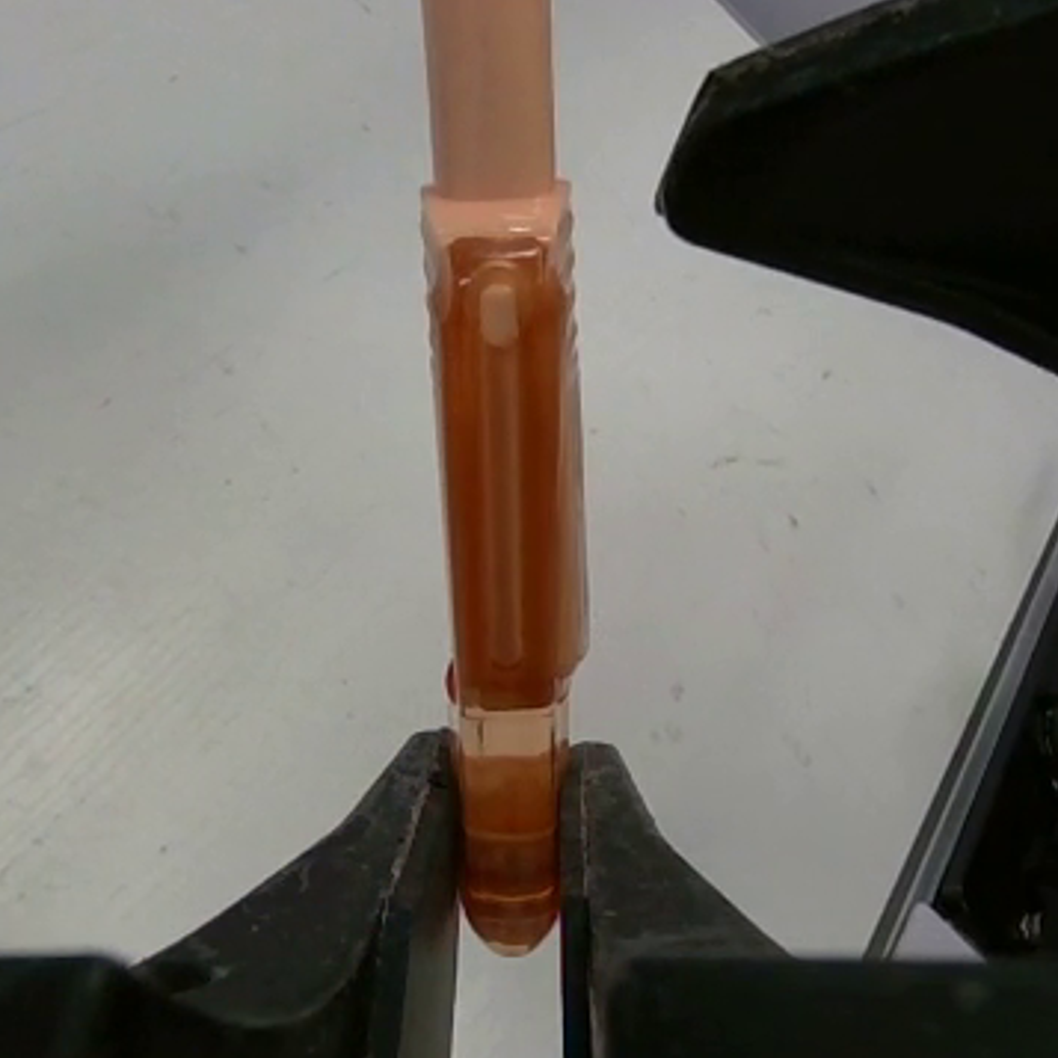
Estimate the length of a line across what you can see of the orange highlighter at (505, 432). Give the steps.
Actual size ~ 1.2 cm
Edge pixels: (440, 435), (579, 429)
Size in pixels = sqrt((579 - 440)**2 + (435 - 429)**2) = 139 px
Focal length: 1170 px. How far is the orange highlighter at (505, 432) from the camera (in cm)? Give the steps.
Distance = focal length * actual size / size in pixels = 1170 * 1.2 / 139 = 10.1 cm
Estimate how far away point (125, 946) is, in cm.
28.9
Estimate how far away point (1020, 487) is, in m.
0.538
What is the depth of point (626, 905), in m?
0.090
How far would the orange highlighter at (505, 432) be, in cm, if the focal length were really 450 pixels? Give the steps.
Distance = focal length * actual size / size in pixels = 450 * 1.2 / 139 = 3.9 cm
